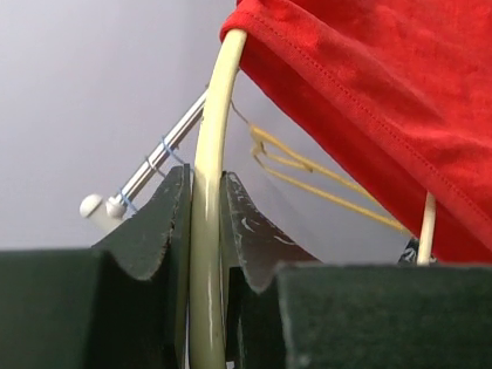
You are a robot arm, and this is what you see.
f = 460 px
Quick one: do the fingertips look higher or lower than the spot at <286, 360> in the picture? higher
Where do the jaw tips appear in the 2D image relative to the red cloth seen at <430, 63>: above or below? below
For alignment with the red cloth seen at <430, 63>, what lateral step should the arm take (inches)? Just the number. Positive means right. 4.2
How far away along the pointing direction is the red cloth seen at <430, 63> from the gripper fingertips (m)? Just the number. 0.083
